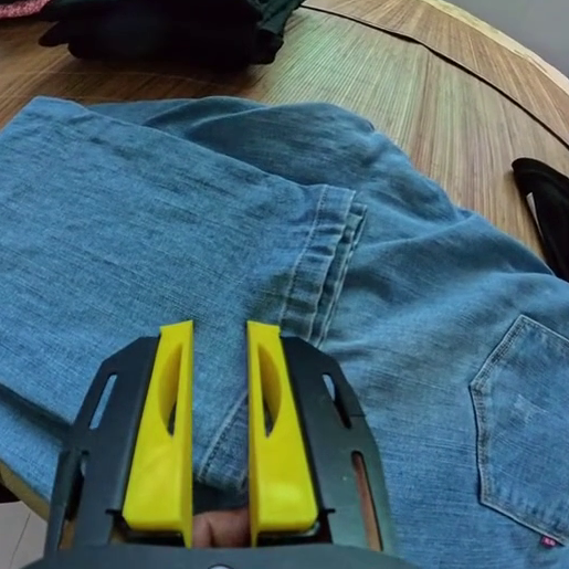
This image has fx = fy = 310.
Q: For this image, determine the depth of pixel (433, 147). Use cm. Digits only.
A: 34.4
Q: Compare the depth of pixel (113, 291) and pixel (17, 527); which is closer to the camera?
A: pixel (113, 291)
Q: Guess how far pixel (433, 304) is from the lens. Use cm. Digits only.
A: 21.3
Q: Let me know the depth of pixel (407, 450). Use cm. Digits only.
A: 16.5
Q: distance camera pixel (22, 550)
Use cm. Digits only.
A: 45.0
